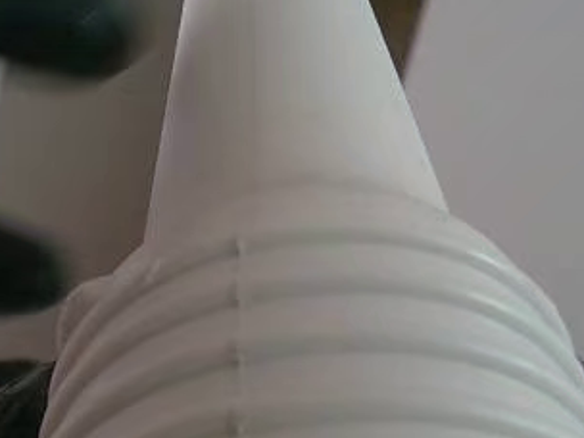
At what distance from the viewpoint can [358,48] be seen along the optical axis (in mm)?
89

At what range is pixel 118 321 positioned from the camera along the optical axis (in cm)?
5.9

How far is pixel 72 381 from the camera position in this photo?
58 millimetres

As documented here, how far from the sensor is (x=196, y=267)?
5.8 cm

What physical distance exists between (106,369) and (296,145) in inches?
1.06

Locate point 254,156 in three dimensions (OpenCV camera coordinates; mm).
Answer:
(-4, -6, 71)

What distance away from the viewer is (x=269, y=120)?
0.248 feet

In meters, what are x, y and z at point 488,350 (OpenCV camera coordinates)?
(0.014, 0.010, 0.057)

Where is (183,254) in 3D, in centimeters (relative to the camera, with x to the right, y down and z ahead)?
(-0.8, 0.3, 5.9)

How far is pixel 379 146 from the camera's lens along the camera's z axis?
0.074m

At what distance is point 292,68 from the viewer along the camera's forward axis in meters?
0.084

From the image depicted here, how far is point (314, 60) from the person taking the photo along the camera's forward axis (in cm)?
8.5

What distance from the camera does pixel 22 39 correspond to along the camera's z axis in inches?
3.84
